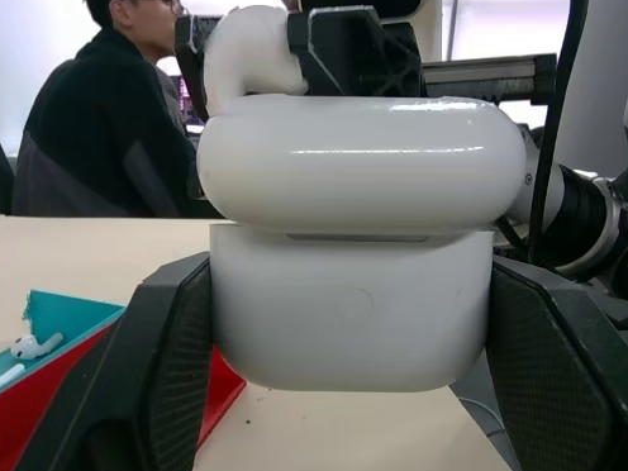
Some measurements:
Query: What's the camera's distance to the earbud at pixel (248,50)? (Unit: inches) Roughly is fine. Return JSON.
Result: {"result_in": 3}
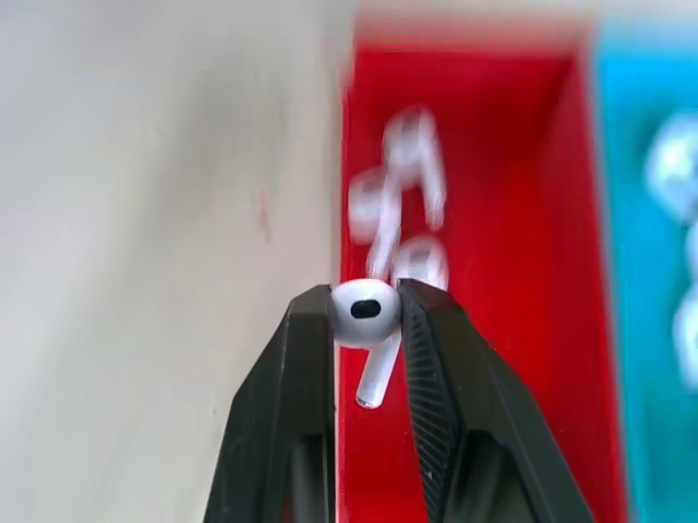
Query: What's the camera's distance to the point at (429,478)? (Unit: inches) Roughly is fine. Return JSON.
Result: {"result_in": 3}
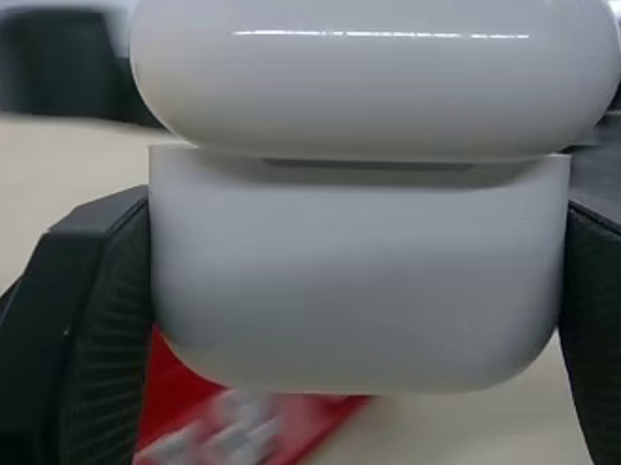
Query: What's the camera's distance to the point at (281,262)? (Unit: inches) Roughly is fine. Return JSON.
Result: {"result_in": 3}
